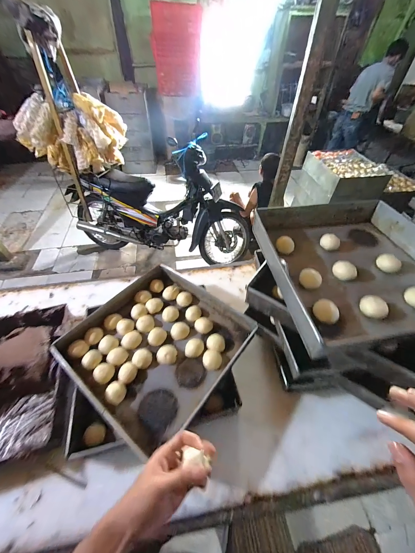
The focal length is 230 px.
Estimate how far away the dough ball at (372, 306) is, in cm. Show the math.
Opposite edges: (359, 308), (388, 308)
True size ≈ 6.5 cm
Apparent size = 388 − 359 = 29 px
Depth = focal length × true size / apparent size = 230 × 6.5 / 29 = 51.6 cm
